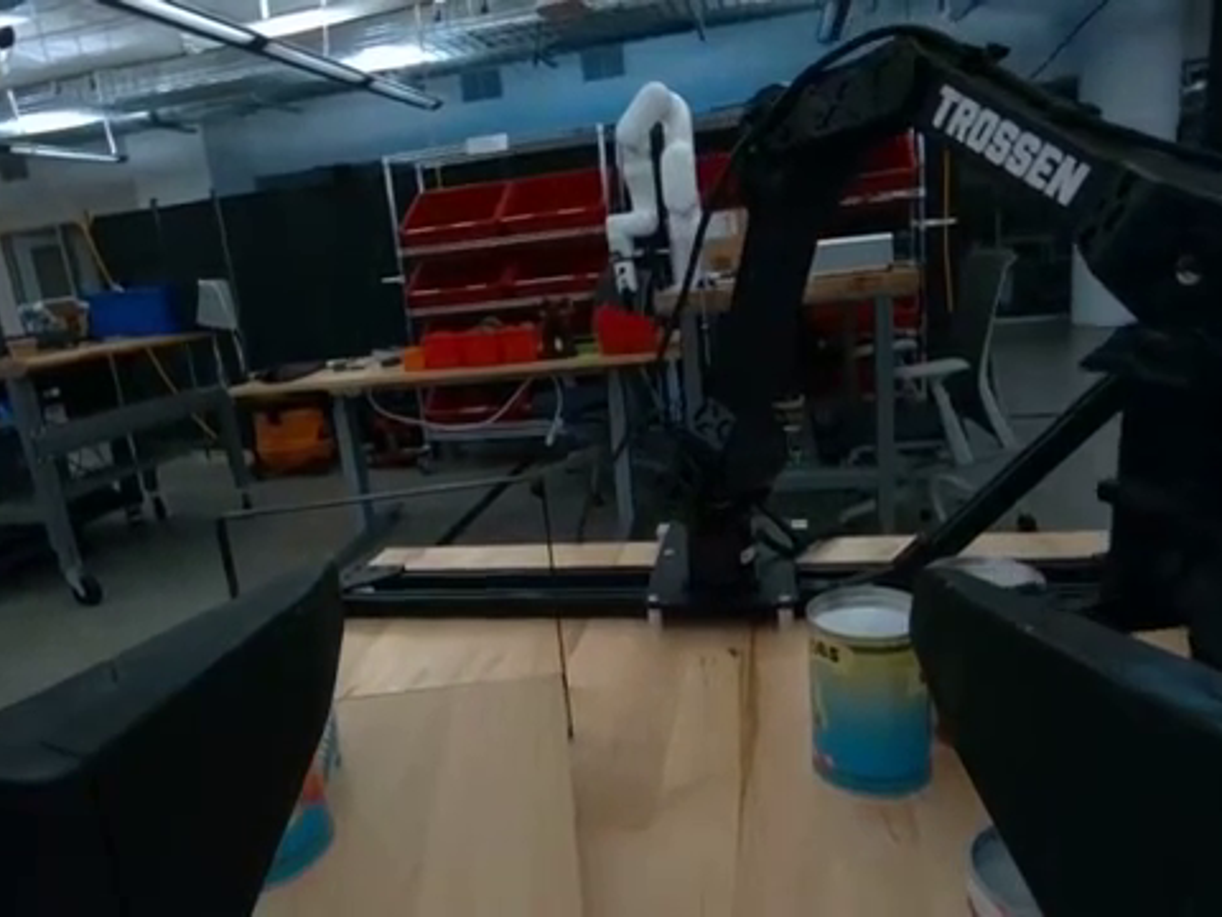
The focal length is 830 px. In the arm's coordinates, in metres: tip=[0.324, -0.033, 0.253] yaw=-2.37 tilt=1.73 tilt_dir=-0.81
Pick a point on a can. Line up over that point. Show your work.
Can: at (869, 699)
Spot straight below the gripper: below the picture
Offset right in the picture ≈ 0.136 m
Offset up in the picture ≈ 0.310 m
Picture right, in the arm's axes = (cos(yaw), sin(yaw)) = (cos(-2.37), sin(-2.37)) = (-0.717, -0.697)
Picture up, in the arm's axes = (-sin(yaw), cos(yaw)) = (0.697, -0.717)
Move = offset right × picture right + offset up × picture up = 0.136 × (-0.717, -0.697) + 0.310 × (0.697, -0.717) = (0.119, -0.317) m
Target = tip + move = (0.324, -0.033) + (0.119, -0.317) = (0.443, -0.350) m
Distance to move = √(0.119² + (-0.317)²) = 0.339 m
Lined up before the move (within 0.02 m)? 0.339 ≥ 0.02, so no
